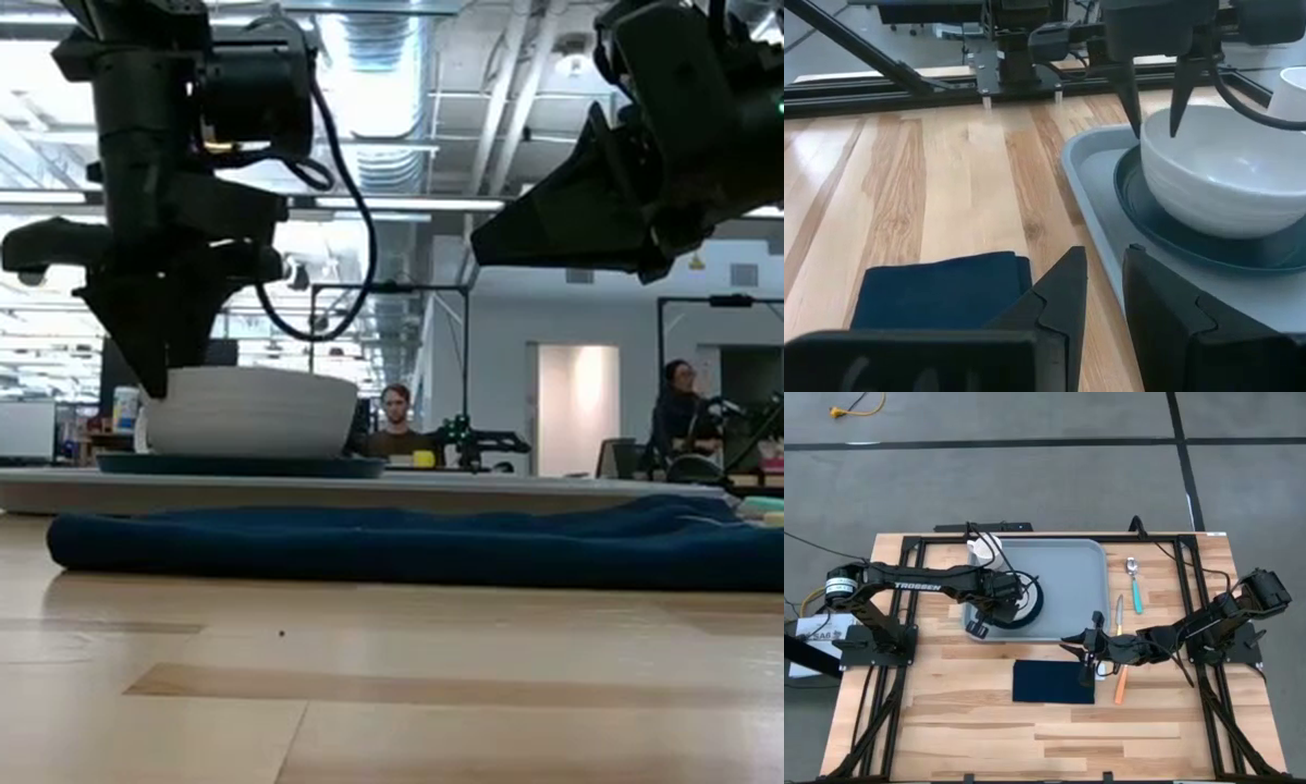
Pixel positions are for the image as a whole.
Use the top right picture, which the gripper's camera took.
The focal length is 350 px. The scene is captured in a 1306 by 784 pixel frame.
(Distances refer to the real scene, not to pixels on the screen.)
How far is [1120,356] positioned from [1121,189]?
149 mm

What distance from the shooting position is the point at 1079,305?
0.07 m

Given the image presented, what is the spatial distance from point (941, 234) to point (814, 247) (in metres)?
0.10

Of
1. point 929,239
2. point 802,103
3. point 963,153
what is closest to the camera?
point 929,239

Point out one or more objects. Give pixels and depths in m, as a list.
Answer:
- white bowl (1238,173): 0.331 m

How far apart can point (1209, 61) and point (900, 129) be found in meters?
0.38

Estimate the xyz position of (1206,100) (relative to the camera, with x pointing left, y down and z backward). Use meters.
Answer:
(-0.255, -0.150, -0.543)

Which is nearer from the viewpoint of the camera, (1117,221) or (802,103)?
(1117,221)

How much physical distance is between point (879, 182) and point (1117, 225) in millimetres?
248

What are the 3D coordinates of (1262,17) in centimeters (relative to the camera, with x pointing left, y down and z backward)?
(-13.9, -11.4, -21.6)

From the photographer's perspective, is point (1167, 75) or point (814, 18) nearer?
point (814, 18)

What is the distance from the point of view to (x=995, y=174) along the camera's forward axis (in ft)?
1.27

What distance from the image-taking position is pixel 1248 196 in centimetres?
23.3

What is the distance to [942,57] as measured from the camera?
3045mm

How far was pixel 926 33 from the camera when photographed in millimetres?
3607

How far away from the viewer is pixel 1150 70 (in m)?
0.60

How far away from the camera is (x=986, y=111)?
0.51m

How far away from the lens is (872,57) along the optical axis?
471 millimetres
